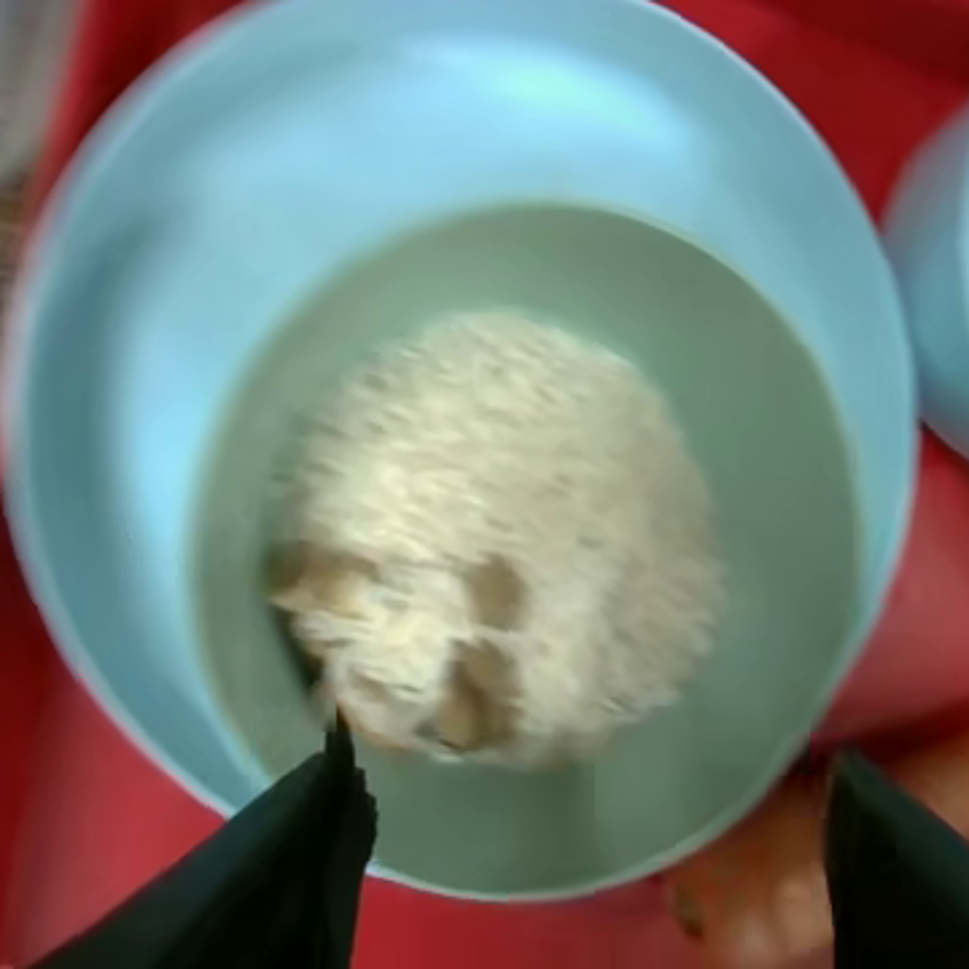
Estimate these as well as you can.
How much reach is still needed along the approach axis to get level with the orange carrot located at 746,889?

6.0 centimetres

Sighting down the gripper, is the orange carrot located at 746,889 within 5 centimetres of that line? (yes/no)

no

